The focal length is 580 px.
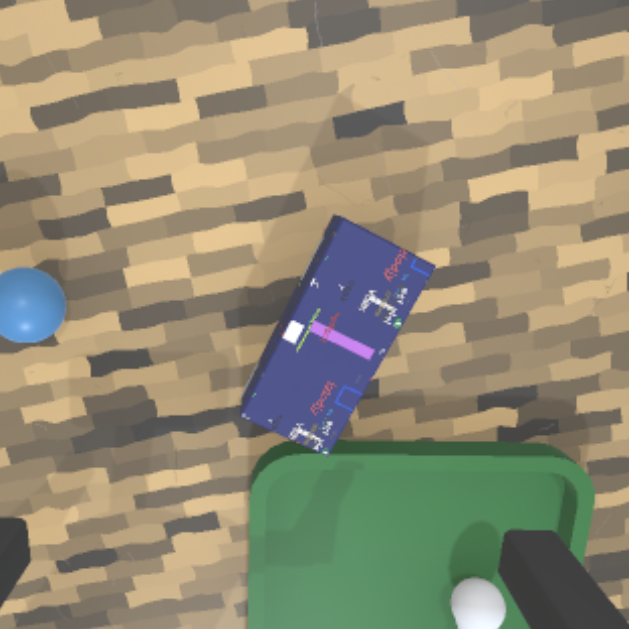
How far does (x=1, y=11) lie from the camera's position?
0.21 metres

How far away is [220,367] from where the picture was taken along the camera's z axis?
0.24m

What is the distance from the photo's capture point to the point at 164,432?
0.799 ft

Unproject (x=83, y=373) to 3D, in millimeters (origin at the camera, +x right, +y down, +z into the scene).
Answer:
(-98, 25, 235)

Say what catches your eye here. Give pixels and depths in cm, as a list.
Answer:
- tray (392,619): 26.9 cm
- bulb (476,615): 24.7 cm
- box (333,335): 21.3 cm
- ball (25,305): 20.1 cm

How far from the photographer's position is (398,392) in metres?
0.25

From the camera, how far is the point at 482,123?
0.23 meters

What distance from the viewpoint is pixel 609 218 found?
244 millimetres

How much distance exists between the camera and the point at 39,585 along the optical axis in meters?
0.25

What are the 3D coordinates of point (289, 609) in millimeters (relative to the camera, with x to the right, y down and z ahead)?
(-13, 140, 263)

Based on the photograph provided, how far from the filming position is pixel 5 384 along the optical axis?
0.23m
